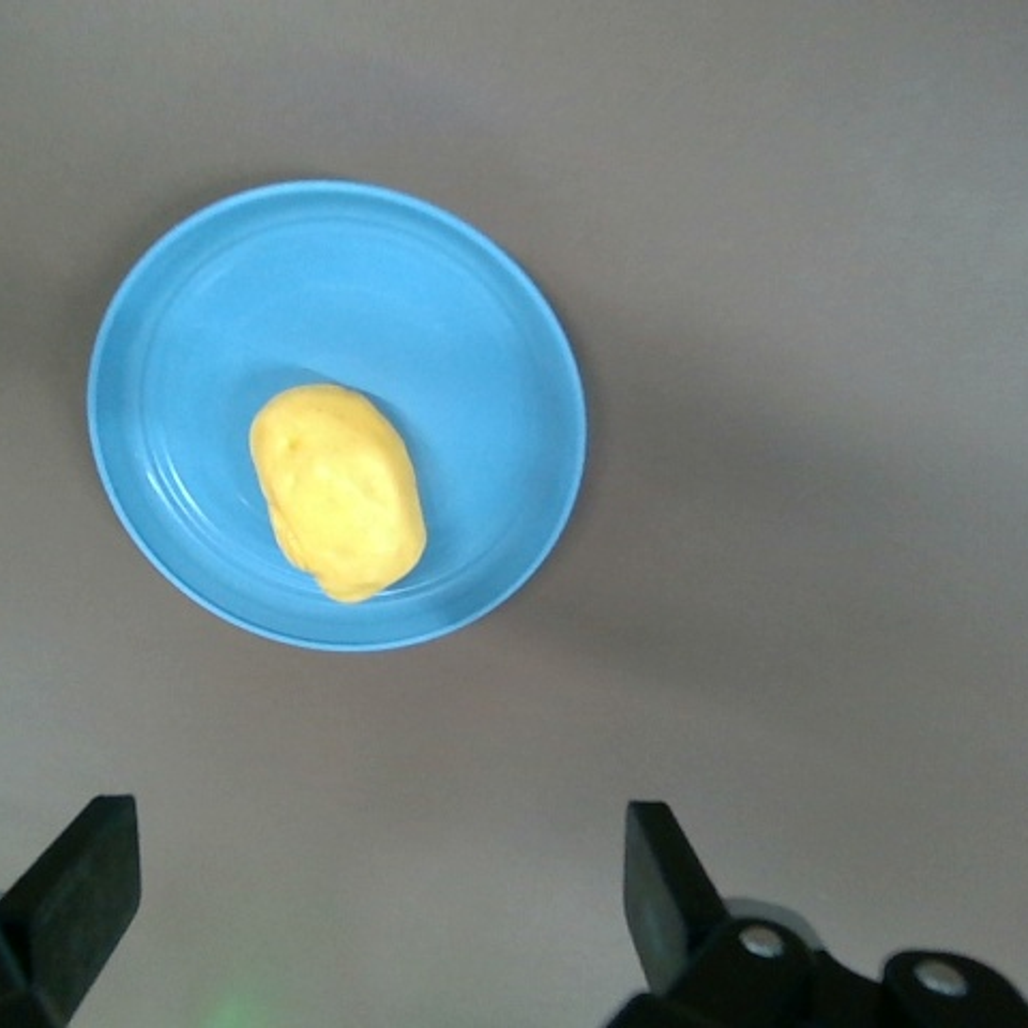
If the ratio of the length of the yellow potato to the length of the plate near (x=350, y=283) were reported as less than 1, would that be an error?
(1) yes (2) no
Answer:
(2)
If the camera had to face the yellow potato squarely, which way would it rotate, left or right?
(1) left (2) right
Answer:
(1)
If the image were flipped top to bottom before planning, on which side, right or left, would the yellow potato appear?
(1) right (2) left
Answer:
(2)
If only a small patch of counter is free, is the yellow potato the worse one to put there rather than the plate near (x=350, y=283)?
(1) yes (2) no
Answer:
(2)
